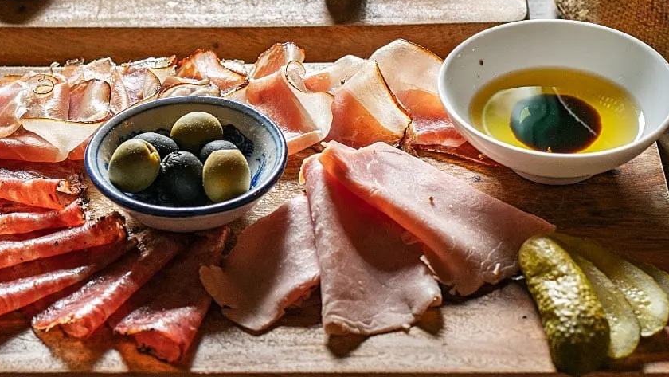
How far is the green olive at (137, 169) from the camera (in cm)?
157.2
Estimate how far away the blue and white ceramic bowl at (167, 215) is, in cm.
164.8
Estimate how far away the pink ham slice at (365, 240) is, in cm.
156.9
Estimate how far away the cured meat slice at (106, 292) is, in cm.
153.0
